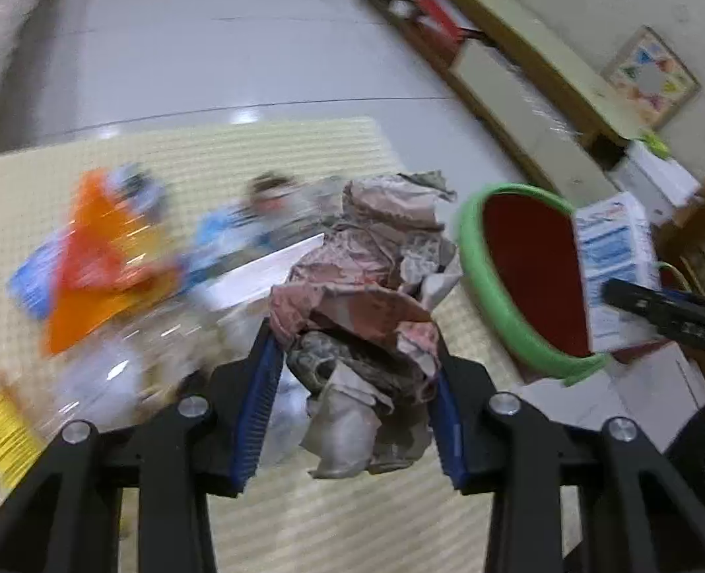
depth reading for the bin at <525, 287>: 563 millimetres.
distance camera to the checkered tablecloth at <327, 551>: 236 millimetres.
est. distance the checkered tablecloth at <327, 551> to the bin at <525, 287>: 460 millimetres.
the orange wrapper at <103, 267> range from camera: 206 millimetres.
